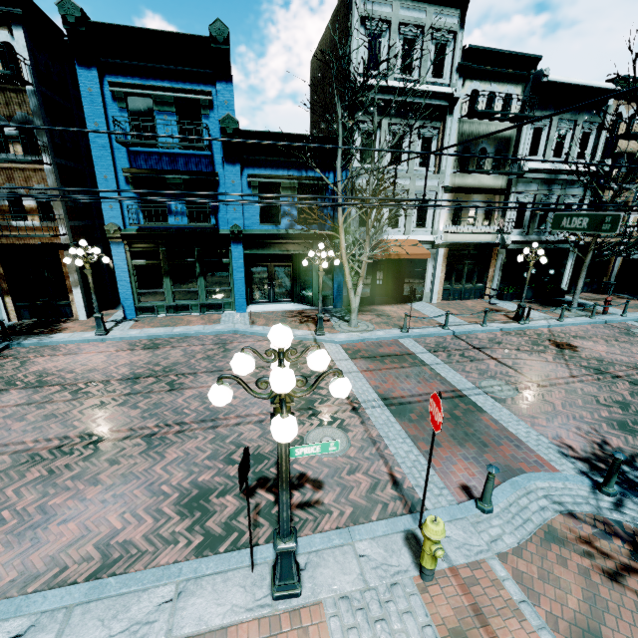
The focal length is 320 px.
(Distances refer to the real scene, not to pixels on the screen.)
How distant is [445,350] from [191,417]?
30.1ft

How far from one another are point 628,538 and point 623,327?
14.2 m

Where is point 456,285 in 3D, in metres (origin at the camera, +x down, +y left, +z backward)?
(-1.96, -8.04, -18.70)

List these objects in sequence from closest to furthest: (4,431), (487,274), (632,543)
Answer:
(632,543)
(4,431)
(487,274)

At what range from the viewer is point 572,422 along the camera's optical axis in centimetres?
806

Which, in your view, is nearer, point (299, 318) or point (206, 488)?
point (206, 488)

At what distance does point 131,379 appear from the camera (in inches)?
384

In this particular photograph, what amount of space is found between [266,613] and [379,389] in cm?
616

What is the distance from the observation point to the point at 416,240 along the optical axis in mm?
16766

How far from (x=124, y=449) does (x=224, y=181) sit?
11.5 m

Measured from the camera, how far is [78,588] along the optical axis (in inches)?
165

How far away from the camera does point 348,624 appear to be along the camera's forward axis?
3895 mm

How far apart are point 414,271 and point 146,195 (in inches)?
537

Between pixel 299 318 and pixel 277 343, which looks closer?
pixel 277 343

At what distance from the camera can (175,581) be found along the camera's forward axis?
431 centimetres

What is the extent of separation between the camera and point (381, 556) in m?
4.67

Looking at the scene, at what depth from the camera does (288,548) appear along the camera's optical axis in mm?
3928

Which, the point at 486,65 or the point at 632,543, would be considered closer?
the point at 632,543

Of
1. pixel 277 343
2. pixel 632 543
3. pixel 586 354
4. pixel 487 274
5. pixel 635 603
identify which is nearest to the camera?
pixel 277 343

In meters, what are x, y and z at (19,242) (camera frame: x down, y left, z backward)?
(-3.18, 12.47, -13.28)

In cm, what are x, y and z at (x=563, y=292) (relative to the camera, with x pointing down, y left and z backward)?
(-163, -1508, -1966)

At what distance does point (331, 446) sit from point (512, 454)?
5.33 meters

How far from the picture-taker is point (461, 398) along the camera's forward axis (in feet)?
29.6
